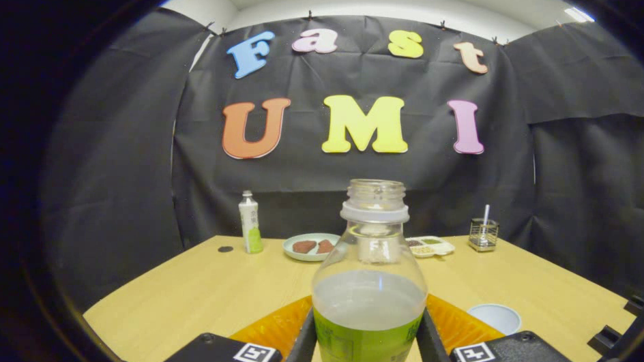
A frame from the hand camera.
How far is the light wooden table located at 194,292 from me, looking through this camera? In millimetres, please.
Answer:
Roughly 343 millimetres.
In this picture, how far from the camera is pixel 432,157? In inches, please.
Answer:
I'd estimate 31.8 inches.
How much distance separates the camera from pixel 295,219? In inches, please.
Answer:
Its depth is about 33.5 inches.
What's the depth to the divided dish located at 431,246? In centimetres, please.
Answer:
59.1 centimetres, roughly.
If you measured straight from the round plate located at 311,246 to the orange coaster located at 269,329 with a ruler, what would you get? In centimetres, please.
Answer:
approx 58.4 centimetres
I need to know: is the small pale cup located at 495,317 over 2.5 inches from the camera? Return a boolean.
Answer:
True
